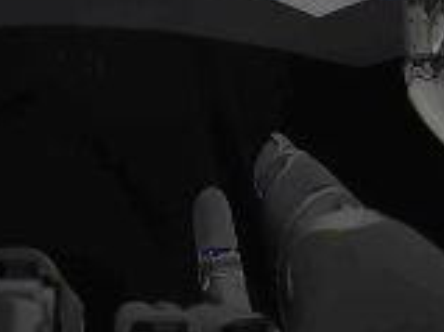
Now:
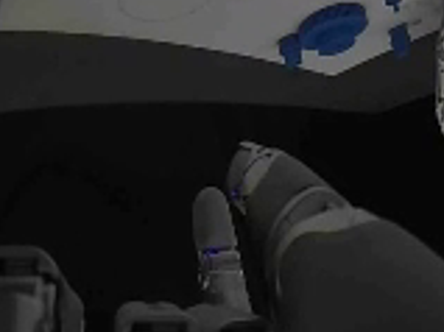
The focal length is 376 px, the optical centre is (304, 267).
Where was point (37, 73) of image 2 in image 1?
out of view
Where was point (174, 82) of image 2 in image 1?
[148, 5]
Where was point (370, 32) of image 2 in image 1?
out of view
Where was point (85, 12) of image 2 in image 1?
out of view
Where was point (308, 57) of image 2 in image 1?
out of view
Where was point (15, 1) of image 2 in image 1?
out of view
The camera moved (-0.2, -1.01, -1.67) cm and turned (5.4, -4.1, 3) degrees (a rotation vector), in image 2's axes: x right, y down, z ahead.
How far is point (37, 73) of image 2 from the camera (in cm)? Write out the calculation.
In image 1: out of view, so can't triangulate
Depth by eye ≈ 21.3 cm
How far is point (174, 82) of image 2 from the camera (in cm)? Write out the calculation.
In image 1: (148, 5)
Lens distortion: too large to triangulate
Depth by eye ≈ 33.1 cm
